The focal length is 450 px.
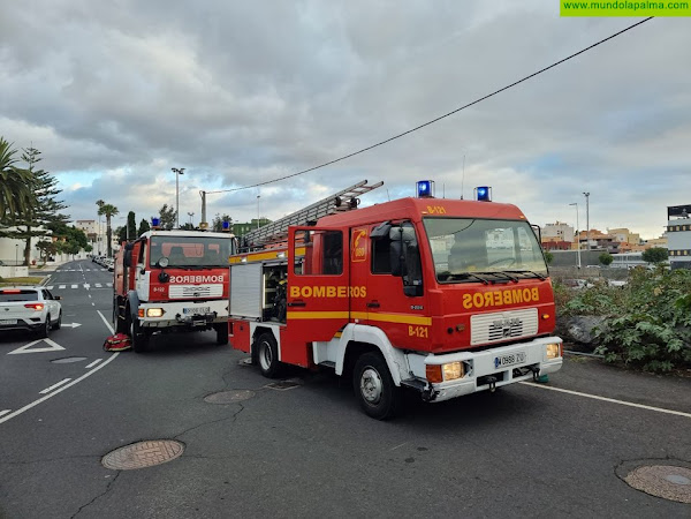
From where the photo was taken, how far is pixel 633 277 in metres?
10.5

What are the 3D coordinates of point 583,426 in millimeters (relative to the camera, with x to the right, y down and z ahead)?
(2674, 1871, 5094)

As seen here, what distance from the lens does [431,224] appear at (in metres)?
5.15

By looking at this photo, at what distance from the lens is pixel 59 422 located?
5.69 m

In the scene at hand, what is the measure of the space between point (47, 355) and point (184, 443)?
7.82m

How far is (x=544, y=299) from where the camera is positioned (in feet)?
18.5

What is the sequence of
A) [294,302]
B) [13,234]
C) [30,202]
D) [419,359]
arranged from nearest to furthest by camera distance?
[419,359], [294,302], [30,202], [13,234]

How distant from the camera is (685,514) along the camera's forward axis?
3.25 metres

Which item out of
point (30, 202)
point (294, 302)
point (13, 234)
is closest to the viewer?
point (294, 302)

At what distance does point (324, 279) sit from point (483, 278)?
2098 millimetres

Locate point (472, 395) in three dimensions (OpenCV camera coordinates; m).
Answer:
(1.79, 1.90, 6.38)

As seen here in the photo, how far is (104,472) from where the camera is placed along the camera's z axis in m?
4.21

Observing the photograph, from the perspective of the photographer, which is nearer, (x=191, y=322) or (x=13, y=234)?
(x=191, y=322)

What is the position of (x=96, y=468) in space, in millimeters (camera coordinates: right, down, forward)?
(-2362, 1981, 4293)

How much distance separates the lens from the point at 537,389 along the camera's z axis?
263 inches

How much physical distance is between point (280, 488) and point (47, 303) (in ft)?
43.6

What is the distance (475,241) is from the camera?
536cm

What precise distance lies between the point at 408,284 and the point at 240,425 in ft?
8.65

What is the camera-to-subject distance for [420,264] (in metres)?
4.96

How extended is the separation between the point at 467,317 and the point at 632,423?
7.53 ft

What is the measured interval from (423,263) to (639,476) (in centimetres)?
267

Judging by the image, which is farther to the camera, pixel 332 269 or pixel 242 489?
pixel 332 269

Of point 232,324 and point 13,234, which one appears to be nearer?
point 232,324
